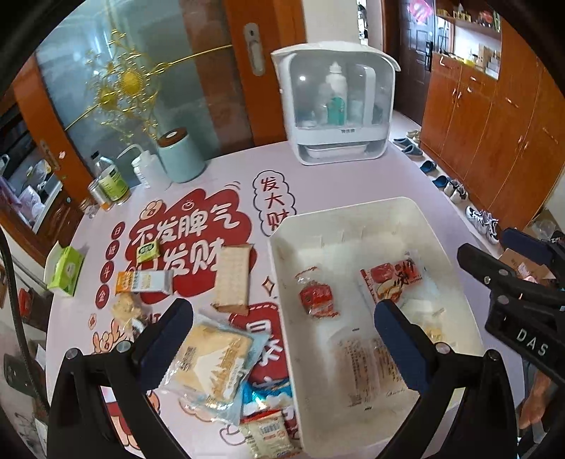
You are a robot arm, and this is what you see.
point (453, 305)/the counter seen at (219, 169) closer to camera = point (453, 305)
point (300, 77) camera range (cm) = 33.9
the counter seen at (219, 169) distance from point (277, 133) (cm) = 20.3
